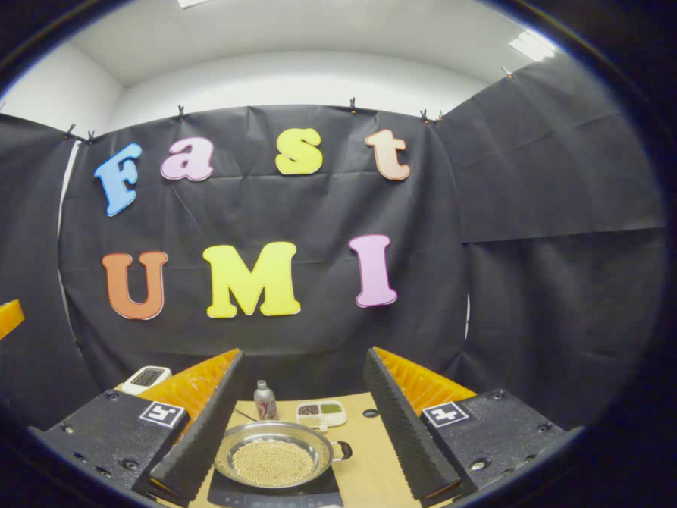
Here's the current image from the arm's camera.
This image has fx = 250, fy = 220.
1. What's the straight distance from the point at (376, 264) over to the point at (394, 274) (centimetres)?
Around 8.7 centimetres
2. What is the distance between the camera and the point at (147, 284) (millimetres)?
Around 718 millimetres
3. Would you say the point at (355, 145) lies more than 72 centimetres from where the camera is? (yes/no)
Yes
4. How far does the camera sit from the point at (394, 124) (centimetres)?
Around 98.3 centimetres
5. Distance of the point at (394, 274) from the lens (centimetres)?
Around 91.5 centimetres
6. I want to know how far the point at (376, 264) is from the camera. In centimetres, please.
Around 90.0 centimetres
